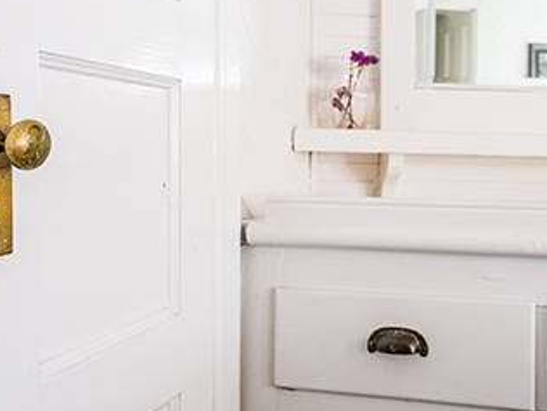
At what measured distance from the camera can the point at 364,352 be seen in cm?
105

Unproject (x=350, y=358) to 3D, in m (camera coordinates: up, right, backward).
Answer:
(-0.24, 0.13, -1.06)

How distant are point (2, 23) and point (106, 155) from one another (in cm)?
21

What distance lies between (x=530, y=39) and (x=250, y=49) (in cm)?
69

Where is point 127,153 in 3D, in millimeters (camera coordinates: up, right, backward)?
(65, -175, -807)

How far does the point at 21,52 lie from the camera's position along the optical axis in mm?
615

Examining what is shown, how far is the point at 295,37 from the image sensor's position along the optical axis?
1.47m

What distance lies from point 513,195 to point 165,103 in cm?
95

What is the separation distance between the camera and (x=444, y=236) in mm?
996

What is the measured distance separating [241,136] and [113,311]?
17.0 inches

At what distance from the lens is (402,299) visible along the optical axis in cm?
103

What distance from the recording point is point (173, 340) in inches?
36.5

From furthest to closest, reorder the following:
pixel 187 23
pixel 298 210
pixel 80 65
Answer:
pixel 298 210 > pixel 187 23 > pixel 80 65

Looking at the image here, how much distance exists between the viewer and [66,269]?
720 millimetres

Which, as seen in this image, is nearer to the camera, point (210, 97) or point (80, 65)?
point (80, 65)

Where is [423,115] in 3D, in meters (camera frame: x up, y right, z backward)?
(0.21, 0.36, -1.48)

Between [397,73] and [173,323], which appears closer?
[173,323]

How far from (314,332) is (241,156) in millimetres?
321

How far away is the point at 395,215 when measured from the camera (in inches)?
40.7

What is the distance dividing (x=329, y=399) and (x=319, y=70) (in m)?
0.79

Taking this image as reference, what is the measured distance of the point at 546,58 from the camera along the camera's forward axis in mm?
1422

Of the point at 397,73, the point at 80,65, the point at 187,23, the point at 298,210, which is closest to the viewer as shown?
the point at 80,65

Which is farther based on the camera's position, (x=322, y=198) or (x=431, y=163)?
(x=431, y=163)
